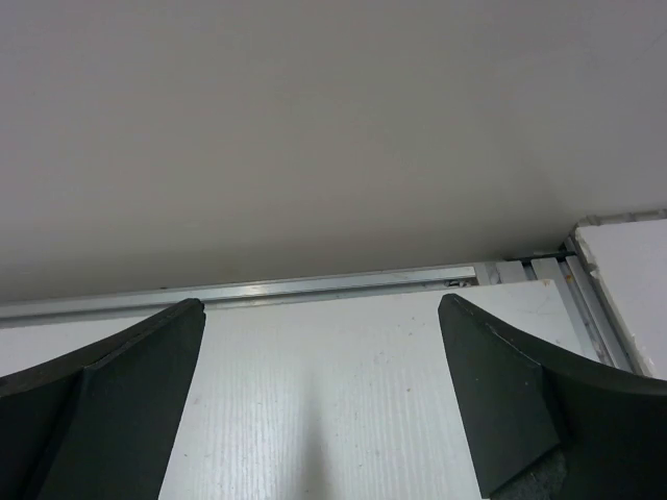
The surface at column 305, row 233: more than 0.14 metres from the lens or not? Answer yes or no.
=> Yes
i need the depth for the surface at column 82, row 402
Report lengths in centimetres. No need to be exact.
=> 8 centimetres
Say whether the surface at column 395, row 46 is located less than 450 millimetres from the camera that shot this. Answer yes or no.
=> Yes
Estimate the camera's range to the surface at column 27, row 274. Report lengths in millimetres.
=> 322 millimetres
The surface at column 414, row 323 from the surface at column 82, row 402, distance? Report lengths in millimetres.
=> 232 millimetres
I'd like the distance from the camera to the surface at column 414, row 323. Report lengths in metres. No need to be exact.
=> 0.29 metres
